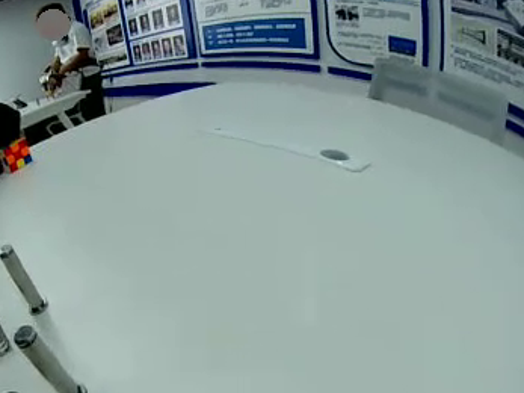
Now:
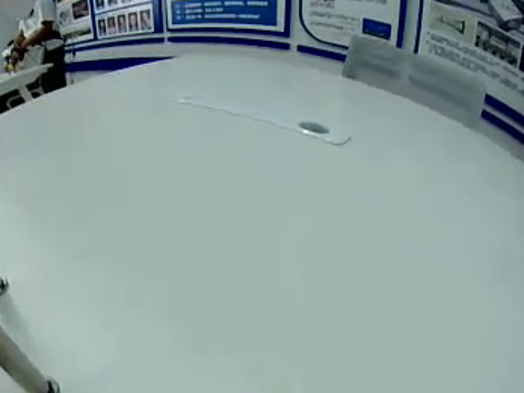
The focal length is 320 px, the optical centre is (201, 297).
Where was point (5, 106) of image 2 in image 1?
[45, 132]
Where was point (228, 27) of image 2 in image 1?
[260, 52]
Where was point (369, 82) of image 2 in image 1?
[394, 102]
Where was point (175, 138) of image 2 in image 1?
[203, 170]
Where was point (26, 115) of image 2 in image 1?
[65, 145]
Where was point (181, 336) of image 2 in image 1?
[195, 351]
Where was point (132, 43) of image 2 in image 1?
[167, 68]
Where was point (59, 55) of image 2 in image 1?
[96, 81]
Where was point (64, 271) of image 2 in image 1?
[97, 292]
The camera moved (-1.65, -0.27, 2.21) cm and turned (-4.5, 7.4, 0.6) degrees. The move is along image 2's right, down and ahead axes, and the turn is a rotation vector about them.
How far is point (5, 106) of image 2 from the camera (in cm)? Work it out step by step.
Match in image 1: (45, 132)
Lens distortion: too large to triangulate
Estimated depth ≈ 159.0 cm
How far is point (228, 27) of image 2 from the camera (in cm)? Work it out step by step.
Match in image 1: (260, 52)
Lens distortion: too large to triangulate
Estimated depth ≈ 174.7 cm
